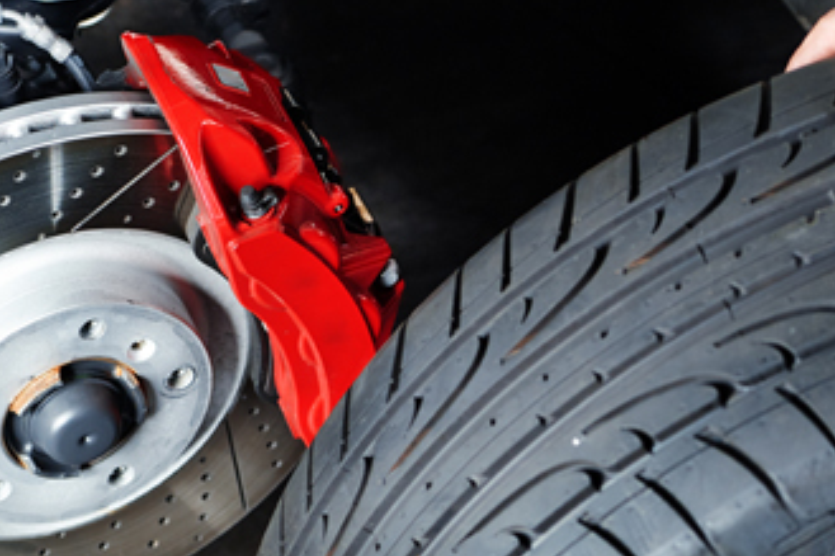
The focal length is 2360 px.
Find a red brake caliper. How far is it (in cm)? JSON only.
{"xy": [272, 222], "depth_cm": 124.7}
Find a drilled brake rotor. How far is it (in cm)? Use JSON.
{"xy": [1, 374], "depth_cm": 131.6}
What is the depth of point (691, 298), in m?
1.034
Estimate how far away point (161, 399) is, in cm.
137.8
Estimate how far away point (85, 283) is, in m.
1.324
